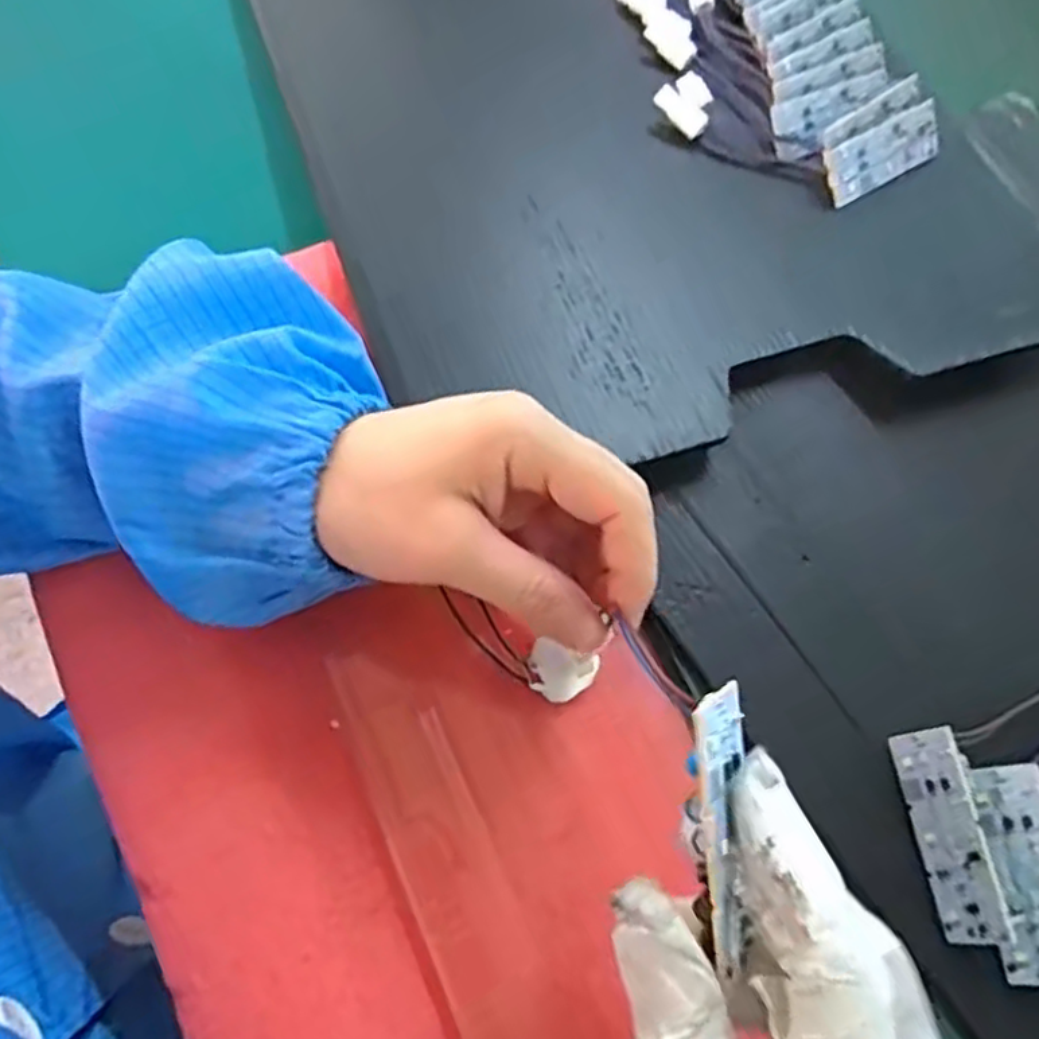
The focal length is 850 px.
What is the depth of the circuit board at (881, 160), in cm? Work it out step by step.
Edge pixels: (827, 183), (937, 124)
True size ≈ 5.6 cm
Size in the image = √((937 − 827)² + (183 − 124)²) = 125 px
Depth = focal length × true size / size in the image = 850 × 5.6 / 125 = 38.1 cm
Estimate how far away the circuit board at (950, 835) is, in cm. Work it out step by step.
Edge pixels: (921, 729), (985, 945)
True size ≈ 7.3 cm
Size in the image = √((985 − 921)² + (945 − 729)²) = 225 px
Depth = focal length × true size / size in the image = 850 × 7.3 / 225 = 27.6 cm
